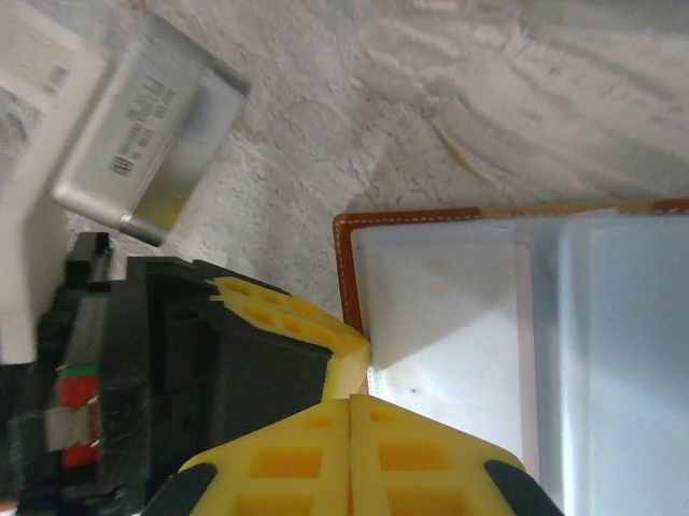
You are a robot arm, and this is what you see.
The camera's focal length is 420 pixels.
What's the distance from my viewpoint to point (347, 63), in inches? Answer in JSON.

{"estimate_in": 5.8}

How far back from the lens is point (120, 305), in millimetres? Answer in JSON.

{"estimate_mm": 101}

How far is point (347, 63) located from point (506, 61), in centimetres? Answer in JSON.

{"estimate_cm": 5.5}

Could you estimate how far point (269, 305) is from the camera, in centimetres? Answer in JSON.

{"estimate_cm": 13.9}

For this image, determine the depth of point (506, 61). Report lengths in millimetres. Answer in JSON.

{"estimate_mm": 119}

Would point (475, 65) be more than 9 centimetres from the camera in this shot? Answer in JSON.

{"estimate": true}

